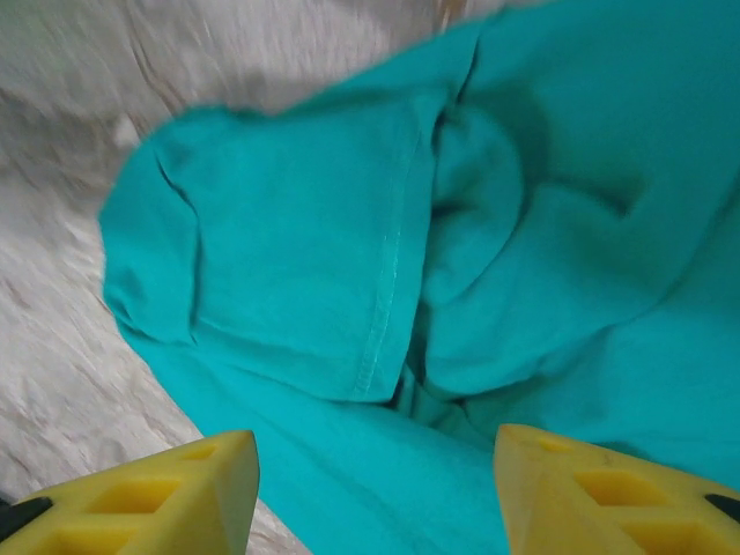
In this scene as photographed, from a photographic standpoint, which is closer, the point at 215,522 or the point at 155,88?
the point at 215,522

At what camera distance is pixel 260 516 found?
259mm

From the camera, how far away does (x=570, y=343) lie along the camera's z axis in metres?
0.164

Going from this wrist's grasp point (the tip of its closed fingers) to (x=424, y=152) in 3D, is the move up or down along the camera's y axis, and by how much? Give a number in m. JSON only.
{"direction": "up", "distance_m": 0.079}

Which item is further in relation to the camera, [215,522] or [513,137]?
[513,137]

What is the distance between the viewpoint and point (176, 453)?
0.079 m

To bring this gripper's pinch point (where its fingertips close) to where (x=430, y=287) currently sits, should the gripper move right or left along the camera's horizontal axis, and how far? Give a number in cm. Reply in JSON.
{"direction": "right", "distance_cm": 2.1}

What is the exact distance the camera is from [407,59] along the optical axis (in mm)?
180

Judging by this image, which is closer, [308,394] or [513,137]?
[513,137]

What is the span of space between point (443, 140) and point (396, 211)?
1.23 inches

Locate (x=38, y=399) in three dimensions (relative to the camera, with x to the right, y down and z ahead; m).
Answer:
(-0.252, 0.092, 0.339)

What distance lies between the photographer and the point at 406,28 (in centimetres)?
18.9

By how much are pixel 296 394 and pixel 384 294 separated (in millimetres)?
63

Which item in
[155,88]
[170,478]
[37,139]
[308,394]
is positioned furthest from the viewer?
[37,139]

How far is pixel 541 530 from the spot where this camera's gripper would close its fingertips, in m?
0.035

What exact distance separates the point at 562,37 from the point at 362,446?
17.0 cm

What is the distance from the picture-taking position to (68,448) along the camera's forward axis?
1.084 ft

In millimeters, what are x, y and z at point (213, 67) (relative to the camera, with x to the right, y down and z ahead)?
(-82, -109, 233)

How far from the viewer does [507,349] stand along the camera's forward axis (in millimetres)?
166

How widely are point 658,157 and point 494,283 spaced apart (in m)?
0.070

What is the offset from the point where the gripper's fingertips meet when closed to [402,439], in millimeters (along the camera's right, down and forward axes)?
(11, 25, 76)

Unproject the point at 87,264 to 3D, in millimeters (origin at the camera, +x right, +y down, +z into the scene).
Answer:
(-187, -9, 295)

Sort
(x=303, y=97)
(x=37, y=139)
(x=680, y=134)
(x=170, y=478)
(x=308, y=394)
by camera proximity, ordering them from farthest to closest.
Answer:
1. (x=37, y=139)
2. (x=303, y=97)
3. (x=308, y=394)
4. (x=680, y=134)
5. (x=170, y=478)

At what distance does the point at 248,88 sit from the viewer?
225mm

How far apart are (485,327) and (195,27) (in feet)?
0.694

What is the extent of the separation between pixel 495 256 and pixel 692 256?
64mm

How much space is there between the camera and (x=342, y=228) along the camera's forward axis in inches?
6.67
